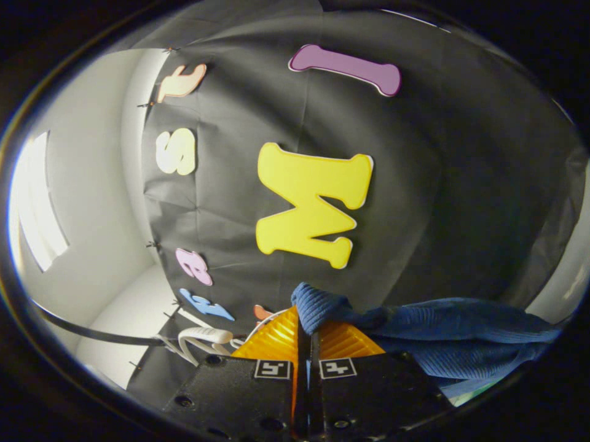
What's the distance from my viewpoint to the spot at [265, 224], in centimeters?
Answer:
That's 56.3 cm.
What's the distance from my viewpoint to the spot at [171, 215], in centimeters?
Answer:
That's 76.5 cm.
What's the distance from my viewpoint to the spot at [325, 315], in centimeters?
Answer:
That's 11.0 cm.
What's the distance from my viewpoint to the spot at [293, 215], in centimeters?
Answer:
That's 51.6 cm.
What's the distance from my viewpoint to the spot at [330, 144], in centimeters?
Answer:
That's 42.0 cm.
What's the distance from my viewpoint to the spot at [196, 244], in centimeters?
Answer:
That's 75.8 cm.
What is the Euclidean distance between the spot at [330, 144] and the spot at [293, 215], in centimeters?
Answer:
Close to 22.6 cm.
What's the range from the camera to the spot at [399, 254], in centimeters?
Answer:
45.5 cm from the camera.
